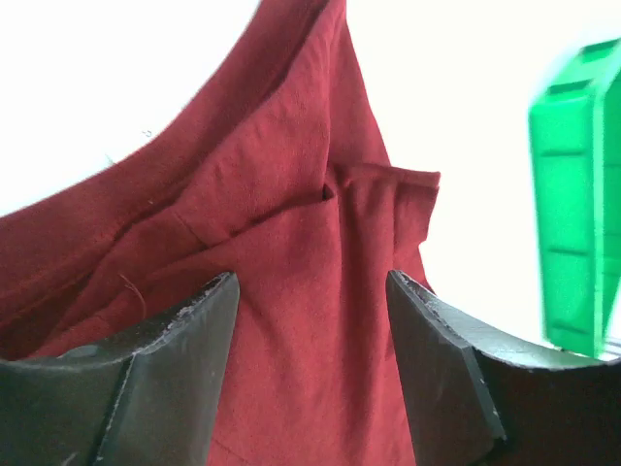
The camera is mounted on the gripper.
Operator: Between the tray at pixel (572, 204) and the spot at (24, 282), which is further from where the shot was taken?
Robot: tray at pixel (572, 204)
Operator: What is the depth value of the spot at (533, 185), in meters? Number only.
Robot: 0.419
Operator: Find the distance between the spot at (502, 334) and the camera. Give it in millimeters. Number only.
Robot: 88
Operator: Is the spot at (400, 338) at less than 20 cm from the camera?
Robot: Yep
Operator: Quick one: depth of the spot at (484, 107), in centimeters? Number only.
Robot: 31.6
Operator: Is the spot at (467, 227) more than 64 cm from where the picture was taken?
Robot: Nope
